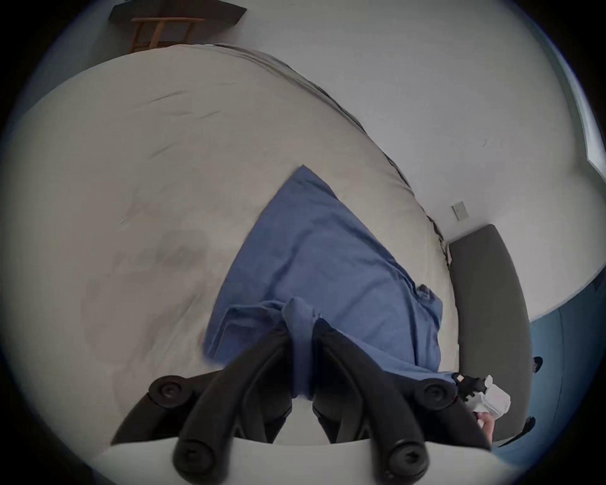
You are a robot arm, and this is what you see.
From where the picture was taken, the spot at (205, 284) is about 6.2 inches away.
From where the picture was taken, the spot at (301, 234) is about 10.2 inches away.
From where the picture was taken, the spot at (377, 211) is about 18.6 inches away.
From where the picture was taken, the spot at (406, 344) is about 12.8 inches away.
From where the picture was taken, the spot at (420, 261) is about 22.7 inches away.
From where the picture was taken, the spot at (220, 205) is about 7.8 inches away.
Relative to the camera, the spot at (184, 173) sits at a depth of 7.1 inches.
From the spot at (420, 261) to the spot at (184, 173) it is 28.4 inches.
